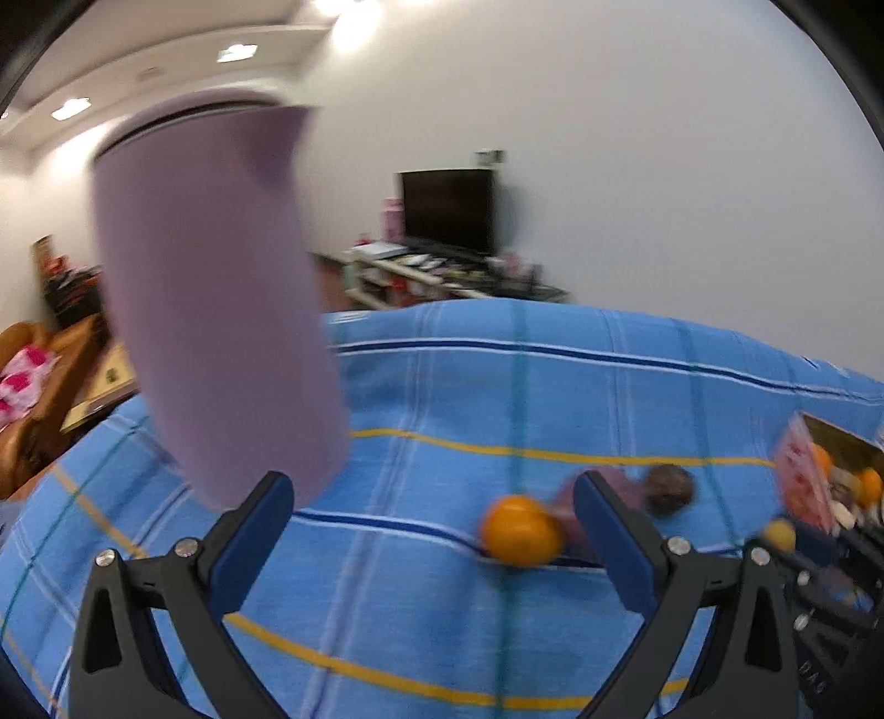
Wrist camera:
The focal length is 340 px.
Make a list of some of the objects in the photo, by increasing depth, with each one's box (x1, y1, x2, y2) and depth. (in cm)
pink bottle: [93, 90, 349, 509], 11.6 cm
orange fruit: [480, 495, 564, 567], 14.0 cm
dark brown round fruit: [644, 465, 694, 517], 15.7 cm
black television: [400, 168, 496, 256], 162.1 cm
white tv stand: [345, 248, 568, 310], 222.6 cm

